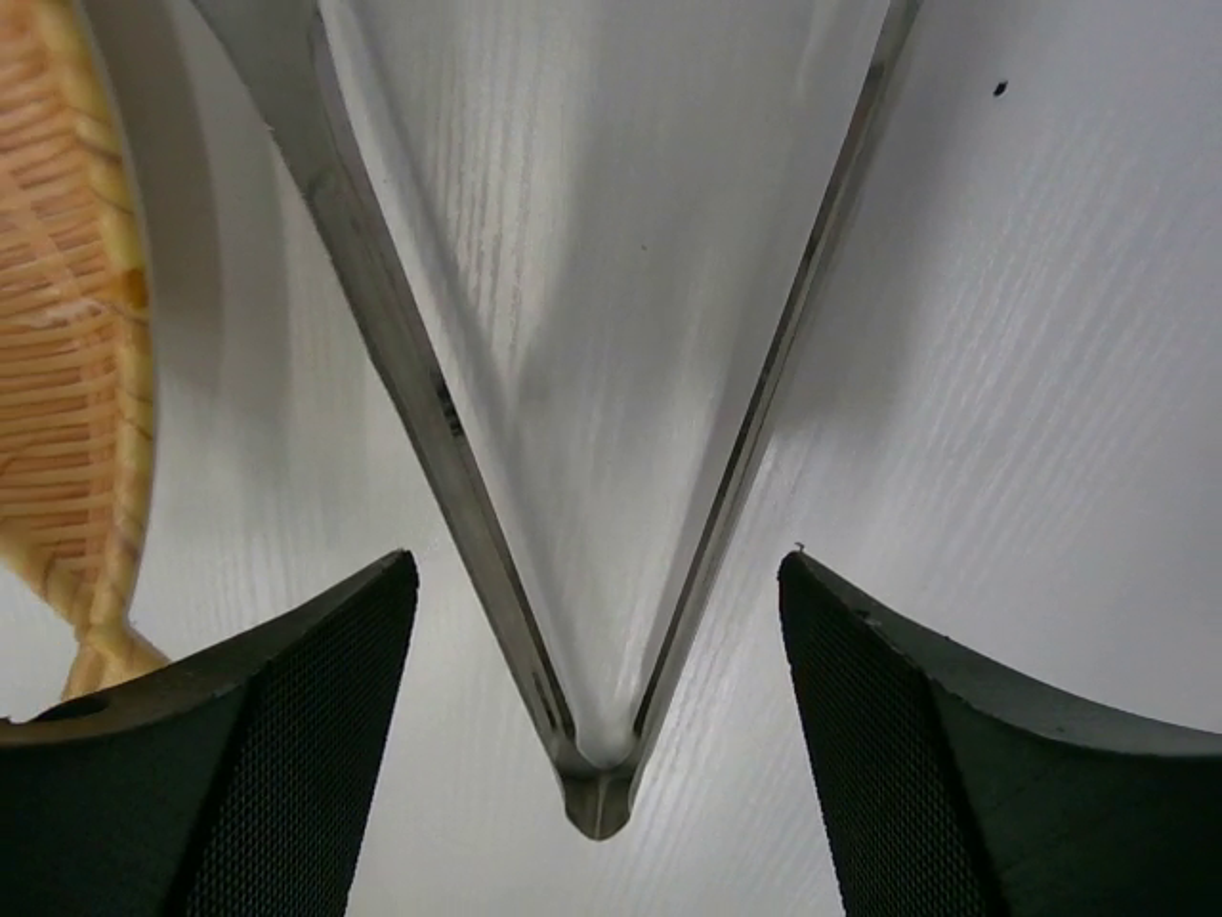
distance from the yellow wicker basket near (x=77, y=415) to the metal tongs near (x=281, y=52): 0.093 m
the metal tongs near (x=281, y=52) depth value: 0.144 m
